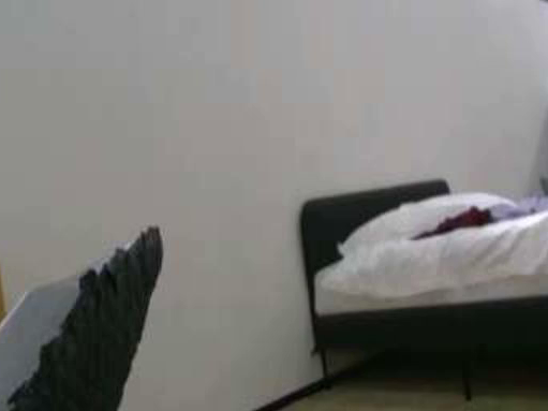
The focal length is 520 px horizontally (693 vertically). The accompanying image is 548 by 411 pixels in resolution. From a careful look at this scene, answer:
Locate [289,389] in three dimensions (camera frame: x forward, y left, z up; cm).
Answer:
(276.9, -8.6, -73.8)

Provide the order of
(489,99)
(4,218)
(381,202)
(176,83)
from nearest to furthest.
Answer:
(4,218) < (176,83) < (381,202) < (489,99)

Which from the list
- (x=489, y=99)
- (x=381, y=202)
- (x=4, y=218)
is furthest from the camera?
(x=489, y=99)

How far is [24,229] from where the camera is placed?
2.20m

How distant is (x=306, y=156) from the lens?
3082 millimetres

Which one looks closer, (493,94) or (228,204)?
(228,204)

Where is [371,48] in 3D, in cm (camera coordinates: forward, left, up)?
(354.4, -67.2, 79.6)

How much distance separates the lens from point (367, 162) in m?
3.36

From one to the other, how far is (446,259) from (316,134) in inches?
45.69

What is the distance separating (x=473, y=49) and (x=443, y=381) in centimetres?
258.6

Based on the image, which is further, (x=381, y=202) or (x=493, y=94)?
(x=493, y=94)

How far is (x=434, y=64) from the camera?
3.92 metres

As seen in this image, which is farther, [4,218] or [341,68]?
[341,68]

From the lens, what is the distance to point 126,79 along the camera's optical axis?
2.54m

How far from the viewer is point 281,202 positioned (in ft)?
9.63

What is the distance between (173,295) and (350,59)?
167.7cm

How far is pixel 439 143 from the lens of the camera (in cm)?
382.5

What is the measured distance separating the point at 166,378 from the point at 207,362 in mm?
208

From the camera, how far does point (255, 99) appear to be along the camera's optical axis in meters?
2.94

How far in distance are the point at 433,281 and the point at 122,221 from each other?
1.41 meters

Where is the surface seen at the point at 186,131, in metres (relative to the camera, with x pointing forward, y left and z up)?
(2.671, 0.423, 0.271)

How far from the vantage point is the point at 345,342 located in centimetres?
277.1

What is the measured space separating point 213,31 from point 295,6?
0.60 metres
